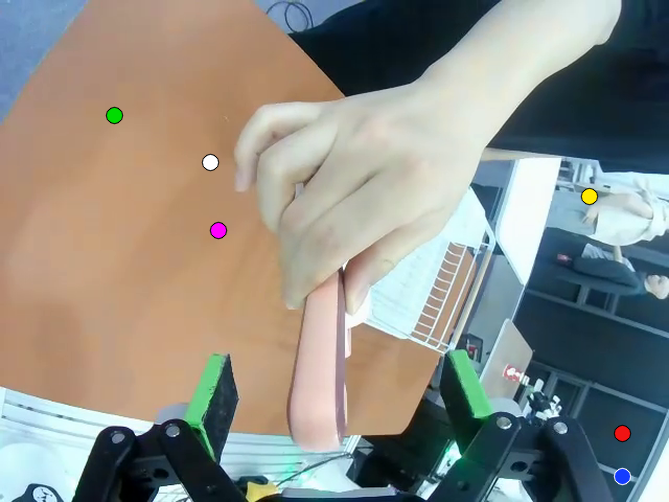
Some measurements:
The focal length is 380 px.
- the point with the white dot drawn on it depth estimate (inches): 18.5
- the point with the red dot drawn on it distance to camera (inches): 119.2
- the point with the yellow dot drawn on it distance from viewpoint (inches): 68.5
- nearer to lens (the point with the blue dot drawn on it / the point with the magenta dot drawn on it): point with the magenta dot drawn on it
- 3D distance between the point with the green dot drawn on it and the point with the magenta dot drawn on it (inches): 8.3
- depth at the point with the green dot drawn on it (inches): 14.3
